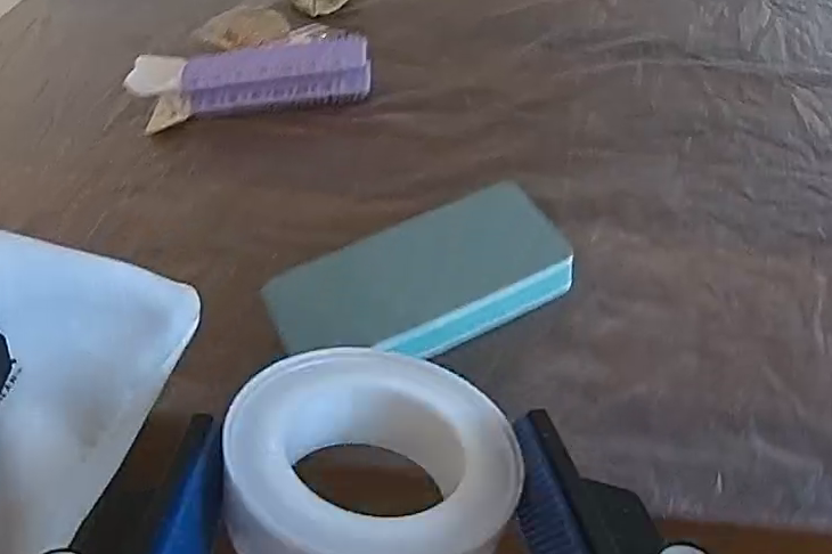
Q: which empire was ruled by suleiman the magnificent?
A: the ottoman empire
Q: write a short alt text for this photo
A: a gripper holds a white ring-shaped roll above a brown surface with a few small items on it.
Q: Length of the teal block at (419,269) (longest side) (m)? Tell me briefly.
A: It comes to about 0.090 metres.
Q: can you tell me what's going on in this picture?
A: a gripper is holding a white roll with a hole in the middle, with a grey and teal block, a purple bristly item and something white lying on a shiny brown surface.
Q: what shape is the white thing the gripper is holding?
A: a round ring
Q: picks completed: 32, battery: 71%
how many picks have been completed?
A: 32 picks have been completed.
